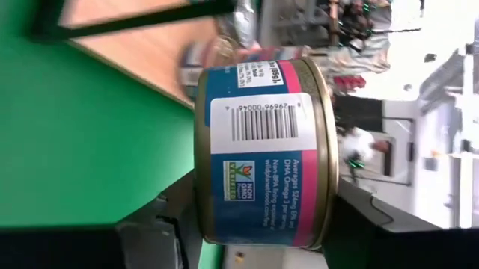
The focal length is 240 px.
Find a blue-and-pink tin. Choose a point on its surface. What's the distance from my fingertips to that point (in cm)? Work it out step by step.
Where the fingertips would meet: pixel (262, 175), depth ≈ 10.9 cm
Blue-and-pink tin: pixel (261, 149), depth ≈ 7.4 cm
Forward = object depth − fingertip depth = 7.4 − 10.9 = -3.5 cm
Right of the fingertips ≈ -0.4 cm
Down from the fingertips ≈ -1.4 cm
Straight-line distance = √(forward² + right² + down²) = √((-3.5)² + (-0.4)² + (-1.4)²) = 3.8 cm
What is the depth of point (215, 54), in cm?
28.5
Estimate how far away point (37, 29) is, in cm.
18.4
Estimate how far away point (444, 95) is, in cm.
291.7
